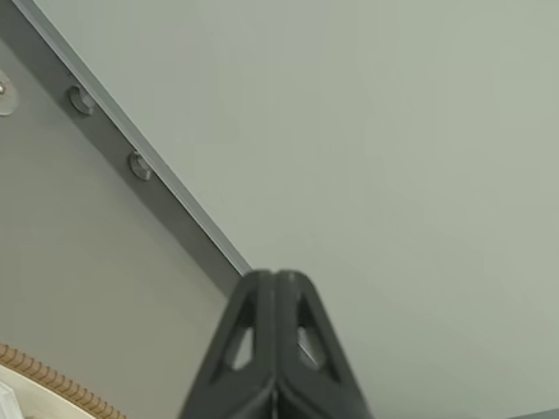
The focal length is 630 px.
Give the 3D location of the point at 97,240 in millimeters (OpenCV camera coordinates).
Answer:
(-202, 34, 686)

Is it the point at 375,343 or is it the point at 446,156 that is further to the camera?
the point at 375,343

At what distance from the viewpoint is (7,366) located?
38.3cm

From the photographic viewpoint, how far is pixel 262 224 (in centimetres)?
73.2

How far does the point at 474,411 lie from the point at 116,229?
1.800 feet

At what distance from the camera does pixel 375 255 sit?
0.73 metres

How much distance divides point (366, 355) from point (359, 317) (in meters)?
0.07

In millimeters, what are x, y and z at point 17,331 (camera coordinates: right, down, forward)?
(-240, 112, 555)

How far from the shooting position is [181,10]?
1.967 ft

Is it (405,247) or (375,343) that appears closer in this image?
(405,247)

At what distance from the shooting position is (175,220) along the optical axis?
0.81 metres

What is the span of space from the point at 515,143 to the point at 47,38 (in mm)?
480

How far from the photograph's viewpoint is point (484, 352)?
78.7 cm

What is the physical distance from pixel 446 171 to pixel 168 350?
0.37 m

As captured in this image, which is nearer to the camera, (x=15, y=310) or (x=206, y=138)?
(x=15, y=310)

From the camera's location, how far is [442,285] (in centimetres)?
73.7

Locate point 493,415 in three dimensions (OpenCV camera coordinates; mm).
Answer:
(300, 288, 858)

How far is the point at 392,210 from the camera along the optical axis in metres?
0.69

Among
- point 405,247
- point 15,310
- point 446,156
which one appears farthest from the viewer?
point 405,247

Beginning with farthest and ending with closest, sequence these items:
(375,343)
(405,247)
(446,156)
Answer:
(375,343) > (405,247) > (446,156)

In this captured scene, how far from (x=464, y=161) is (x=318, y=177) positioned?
0.15 m

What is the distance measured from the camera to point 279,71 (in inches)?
24.30

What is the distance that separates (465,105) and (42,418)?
1.505 ft
